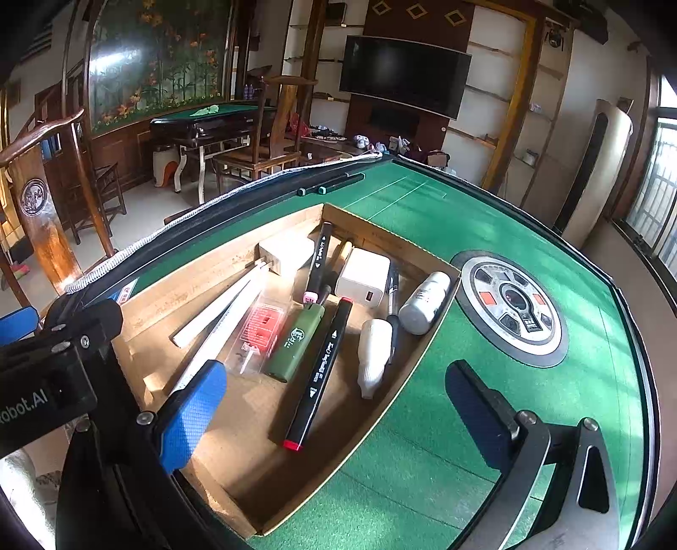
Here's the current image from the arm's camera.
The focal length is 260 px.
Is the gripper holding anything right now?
No, its jaws are open and nothing is held between them.
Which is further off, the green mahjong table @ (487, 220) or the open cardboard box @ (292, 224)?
green mahjong table
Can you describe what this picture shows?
An open gripper is in front of a shallow cardboard box of markers, small bottles and other little items on a green table, in a room with wooden chairs and a wall-mounted TV.
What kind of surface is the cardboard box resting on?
A green table top
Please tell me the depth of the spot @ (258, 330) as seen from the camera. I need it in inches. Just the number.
7.9
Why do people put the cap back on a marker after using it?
Putting the cap back on keeps the ink in the tip from drying out.
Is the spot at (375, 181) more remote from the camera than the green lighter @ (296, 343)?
Yes
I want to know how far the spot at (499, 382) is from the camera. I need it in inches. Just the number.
8.2
